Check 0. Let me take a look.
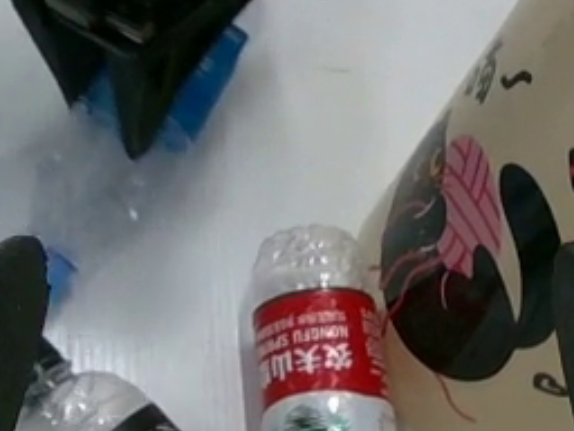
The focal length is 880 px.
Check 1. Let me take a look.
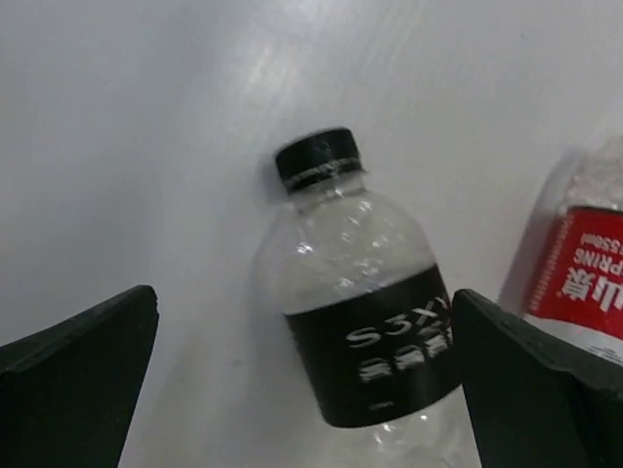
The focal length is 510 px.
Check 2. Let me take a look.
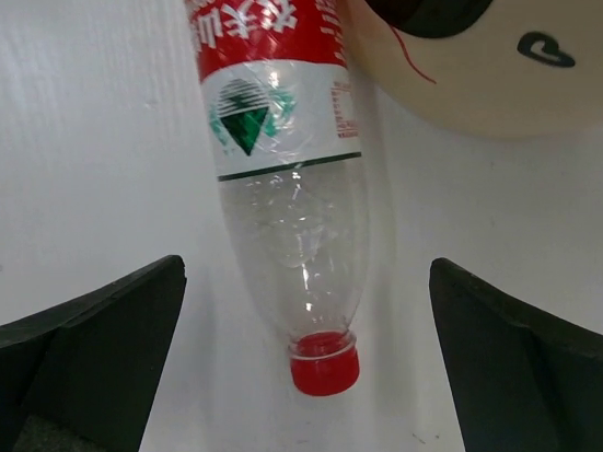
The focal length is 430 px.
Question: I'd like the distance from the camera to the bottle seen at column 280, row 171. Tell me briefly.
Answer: Around 6.2 inches.

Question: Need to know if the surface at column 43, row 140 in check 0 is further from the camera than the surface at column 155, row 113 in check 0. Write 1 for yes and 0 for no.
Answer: 1

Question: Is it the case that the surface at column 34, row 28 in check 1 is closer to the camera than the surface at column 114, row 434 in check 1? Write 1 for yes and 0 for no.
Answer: 0

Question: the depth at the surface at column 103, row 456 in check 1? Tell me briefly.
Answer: 4.6 inches, roughly.

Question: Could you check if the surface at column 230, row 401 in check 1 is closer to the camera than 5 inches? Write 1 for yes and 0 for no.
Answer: 0

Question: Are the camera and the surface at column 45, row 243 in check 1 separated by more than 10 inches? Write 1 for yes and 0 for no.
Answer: 0

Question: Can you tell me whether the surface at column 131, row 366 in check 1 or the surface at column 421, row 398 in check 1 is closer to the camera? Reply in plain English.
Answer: The surface at column 131, row 366 in check 1, by the look of it.

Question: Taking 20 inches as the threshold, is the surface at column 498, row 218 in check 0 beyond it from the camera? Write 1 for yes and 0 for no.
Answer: 0

